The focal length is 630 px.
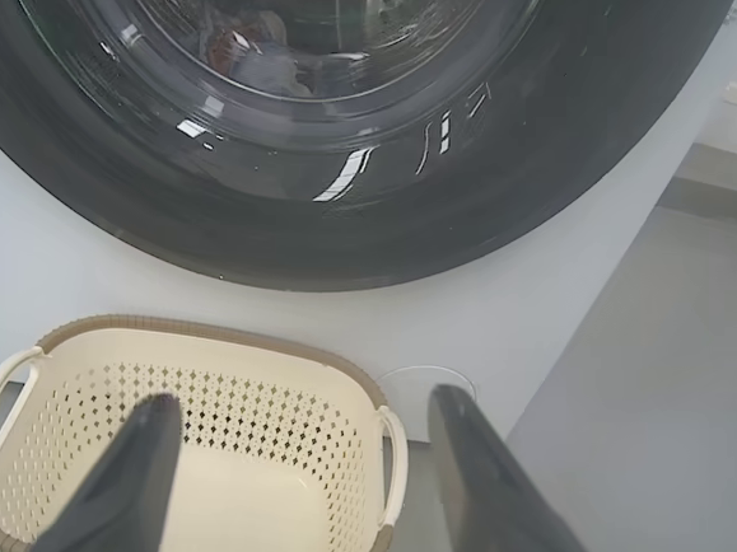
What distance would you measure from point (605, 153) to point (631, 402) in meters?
0.491

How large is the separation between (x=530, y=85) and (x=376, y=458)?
0.280m

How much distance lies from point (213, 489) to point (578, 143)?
40.6cm

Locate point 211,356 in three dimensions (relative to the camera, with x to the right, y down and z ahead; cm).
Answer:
(-13.3, 6.9, 51.6)

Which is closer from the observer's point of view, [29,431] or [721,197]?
[29,431]

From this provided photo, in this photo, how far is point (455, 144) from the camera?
0.400 meters

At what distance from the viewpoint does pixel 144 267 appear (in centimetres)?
47.3

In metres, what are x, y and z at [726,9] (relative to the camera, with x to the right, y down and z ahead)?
(0.189, -0.142, 0.344)

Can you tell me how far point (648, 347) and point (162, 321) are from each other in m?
0.681

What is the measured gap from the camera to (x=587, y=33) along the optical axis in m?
0.360

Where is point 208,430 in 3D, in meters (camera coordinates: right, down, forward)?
(-0.146, 0.142, 0.553)

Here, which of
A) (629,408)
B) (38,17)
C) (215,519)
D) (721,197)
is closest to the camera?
(38,17)

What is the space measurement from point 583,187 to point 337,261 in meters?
0.163

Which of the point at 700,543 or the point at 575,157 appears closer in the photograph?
the point at 575,157

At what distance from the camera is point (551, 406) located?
2.412 feet

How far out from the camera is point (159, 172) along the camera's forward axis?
15.62 inches

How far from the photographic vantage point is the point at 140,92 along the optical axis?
395 mm

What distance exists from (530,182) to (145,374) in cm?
34.4

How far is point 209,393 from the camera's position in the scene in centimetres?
53.4

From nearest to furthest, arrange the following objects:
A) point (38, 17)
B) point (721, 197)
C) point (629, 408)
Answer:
point (38, 17)
point (629, 408)
point (721, 197)

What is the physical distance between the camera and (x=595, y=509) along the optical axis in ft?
2.054

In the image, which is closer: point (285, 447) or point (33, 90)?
point (33, 90)

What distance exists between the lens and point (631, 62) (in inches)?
14.27
